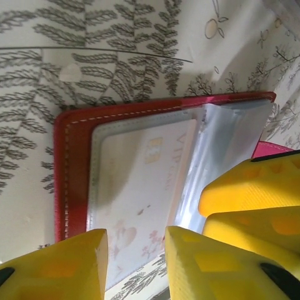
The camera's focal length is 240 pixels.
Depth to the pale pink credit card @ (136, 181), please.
I'd say 106mm.
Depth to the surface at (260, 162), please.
I'd say 133mm.
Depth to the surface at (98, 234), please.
I'd say 82mm.
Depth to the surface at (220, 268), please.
I'd say 74mm.
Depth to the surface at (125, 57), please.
I'd say 83mm.
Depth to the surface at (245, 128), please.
I'd say 149mm.
